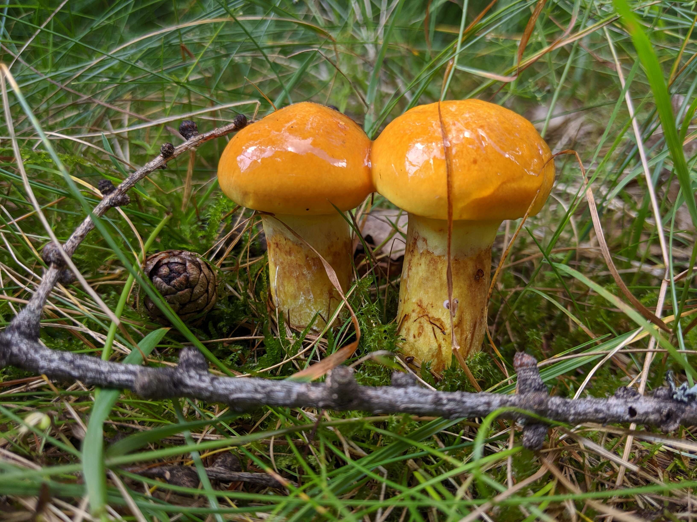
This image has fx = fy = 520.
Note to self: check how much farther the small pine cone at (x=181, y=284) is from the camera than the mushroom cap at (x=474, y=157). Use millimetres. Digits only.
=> 37
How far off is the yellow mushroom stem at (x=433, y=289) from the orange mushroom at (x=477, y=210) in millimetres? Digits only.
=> 37
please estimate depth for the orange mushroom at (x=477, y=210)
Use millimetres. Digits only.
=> 141
